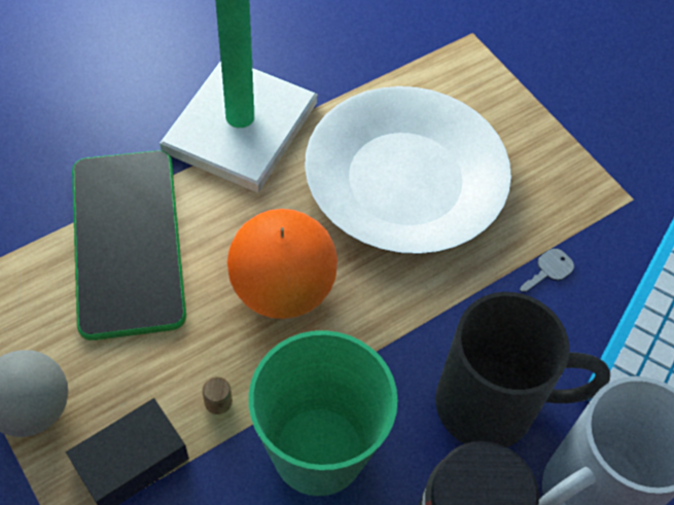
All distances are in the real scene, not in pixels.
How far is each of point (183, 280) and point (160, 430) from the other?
0.132 metres

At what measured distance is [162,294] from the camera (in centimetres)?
69.4

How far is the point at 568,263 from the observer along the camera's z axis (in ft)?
2.395

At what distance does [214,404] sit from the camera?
641mm

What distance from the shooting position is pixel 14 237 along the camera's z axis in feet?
2.377

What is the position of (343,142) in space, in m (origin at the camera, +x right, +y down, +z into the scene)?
(0.005, -0.090, 0.772)

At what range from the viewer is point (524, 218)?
2.473 ft

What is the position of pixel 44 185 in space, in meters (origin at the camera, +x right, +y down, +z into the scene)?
(-0.230, -0.053, 0.750)

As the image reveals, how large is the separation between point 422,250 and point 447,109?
14.3 centimetres

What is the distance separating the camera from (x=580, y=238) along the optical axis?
2.450 feet

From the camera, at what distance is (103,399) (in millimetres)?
659

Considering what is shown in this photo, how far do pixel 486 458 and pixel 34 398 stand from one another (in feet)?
0.947

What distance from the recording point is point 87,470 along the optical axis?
603 mm

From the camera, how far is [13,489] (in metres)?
0.624

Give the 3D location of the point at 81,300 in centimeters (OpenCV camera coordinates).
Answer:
(-18.5, 3.5, 68.9)
